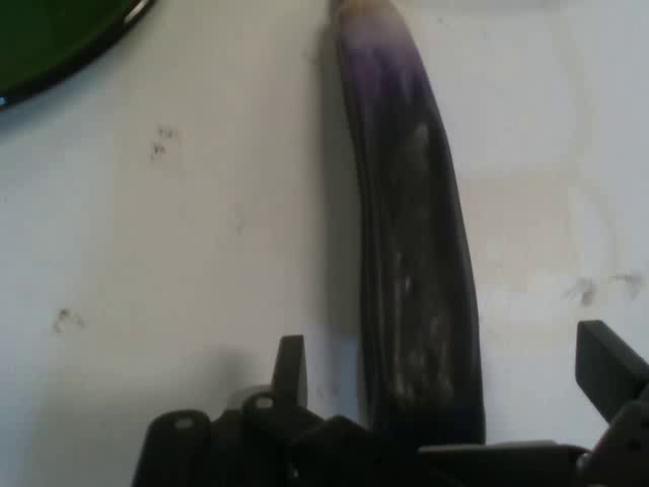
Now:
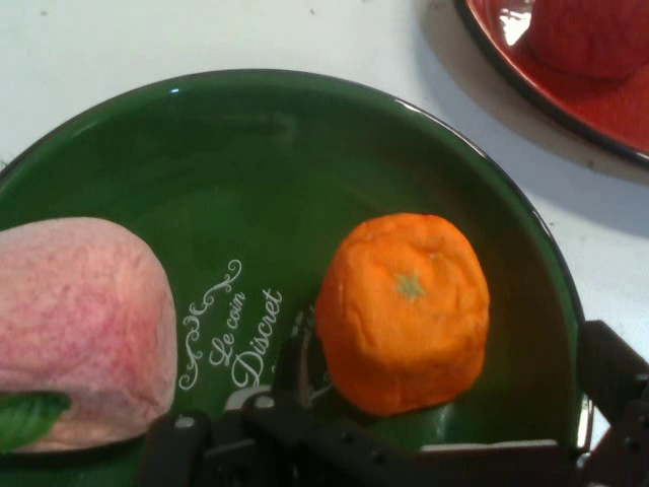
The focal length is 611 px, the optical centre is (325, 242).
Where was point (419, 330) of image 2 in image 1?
out of view
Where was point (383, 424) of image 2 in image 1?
out of view
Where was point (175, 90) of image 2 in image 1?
out of view
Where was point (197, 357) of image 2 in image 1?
out of view
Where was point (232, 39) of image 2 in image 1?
out of view
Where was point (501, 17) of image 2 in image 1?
out of view
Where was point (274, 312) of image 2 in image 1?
out of view
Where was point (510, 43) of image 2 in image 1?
out of view
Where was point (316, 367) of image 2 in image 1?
out of view
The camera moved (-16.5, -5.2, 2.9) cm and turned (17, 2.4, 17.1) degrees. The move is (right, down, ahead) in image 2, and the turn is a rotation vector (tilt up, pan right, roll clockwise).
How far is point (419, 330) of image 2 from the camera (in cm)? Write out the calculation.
In image 1: out of view, so can't triangulate
Depth ≈ 18.8 cm
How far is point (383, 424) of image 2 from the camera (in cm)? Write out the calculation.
In image 1: out of view, so can't triangulate
Depth ≈ 21.9 cm
